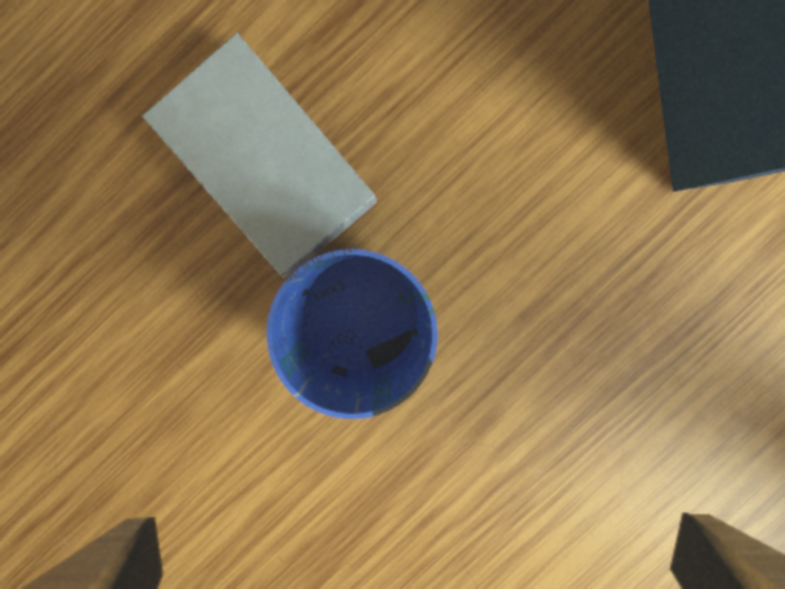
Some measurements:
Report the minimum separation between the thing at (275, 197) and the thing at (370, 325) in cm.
0.6 cm
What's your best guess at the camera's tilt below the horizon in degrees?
86°
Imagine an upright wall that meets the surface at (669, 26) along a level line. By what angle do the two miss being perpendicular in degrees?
90°
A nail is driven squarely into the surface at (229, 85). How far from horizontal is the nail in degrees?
90°
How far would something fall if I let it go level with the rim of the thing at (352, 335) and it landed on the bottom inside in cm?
7.2 cm
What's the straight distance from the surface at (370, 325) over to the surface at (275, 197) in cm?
7.3 cm
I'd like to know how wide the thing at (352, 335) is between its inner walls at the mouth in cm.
5.5 cm
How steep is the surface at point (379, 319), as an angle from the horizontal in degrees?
0°
